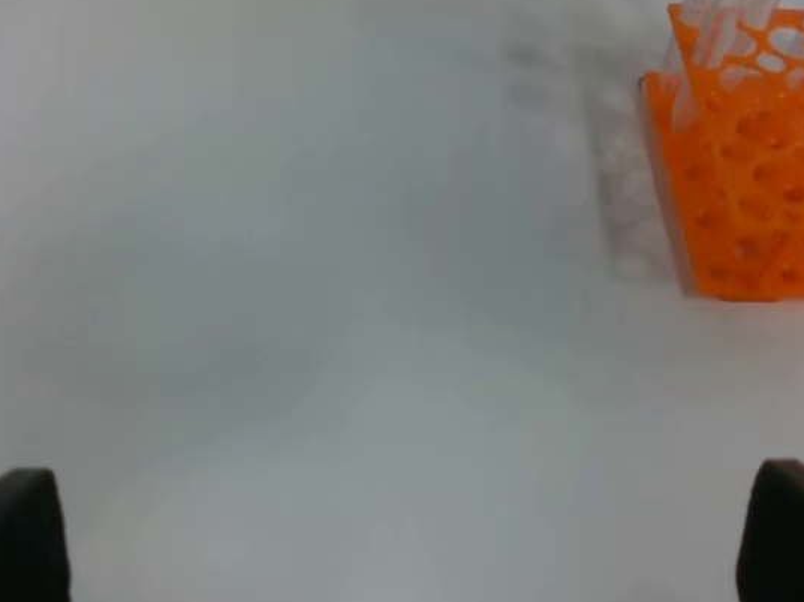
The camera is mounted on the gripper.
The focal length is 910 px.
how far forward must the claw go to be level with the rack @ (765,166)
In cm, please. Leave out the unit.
34.3
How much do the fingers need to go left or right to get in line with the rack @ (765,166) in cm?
right 18.9
